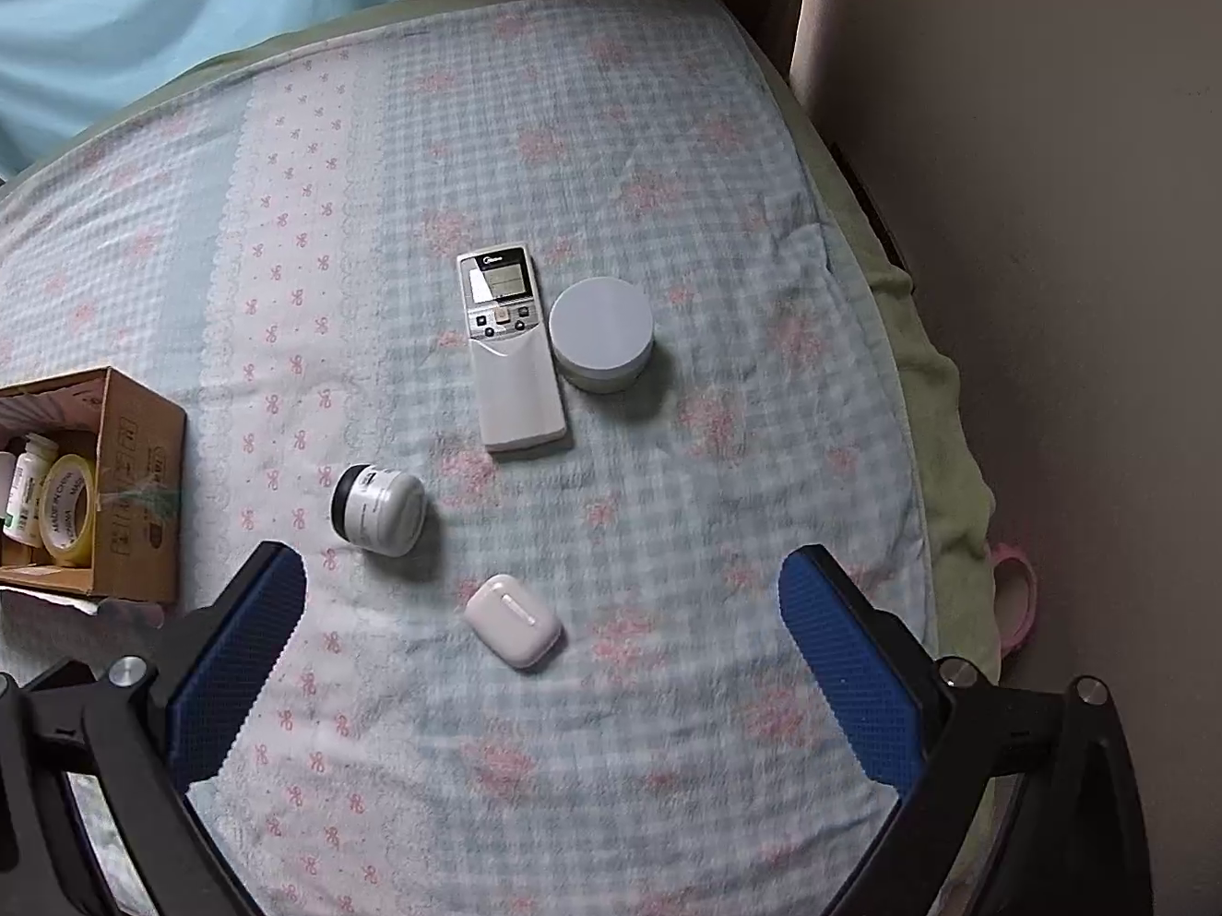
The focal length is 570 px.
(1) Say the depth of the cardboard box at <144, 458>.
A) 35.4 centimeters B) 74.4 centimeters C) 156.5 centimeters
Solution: A
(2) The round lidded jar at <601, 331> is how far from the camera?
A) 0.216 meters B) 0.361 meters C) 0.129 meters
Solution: B
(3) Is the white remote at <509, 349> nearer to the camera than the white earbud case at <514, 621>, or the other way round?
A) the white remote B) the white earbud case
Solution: B
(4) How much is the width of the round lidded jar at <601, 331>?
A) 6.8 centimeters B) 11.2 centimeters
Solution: A
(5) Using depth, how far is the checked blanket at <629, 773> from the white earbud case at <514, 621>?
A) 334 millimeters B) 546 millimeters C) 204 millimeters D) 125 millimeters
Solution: D
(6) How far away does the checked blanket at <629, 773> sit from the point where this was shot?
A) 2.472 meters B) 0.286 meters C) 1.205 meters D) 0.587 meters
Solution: B
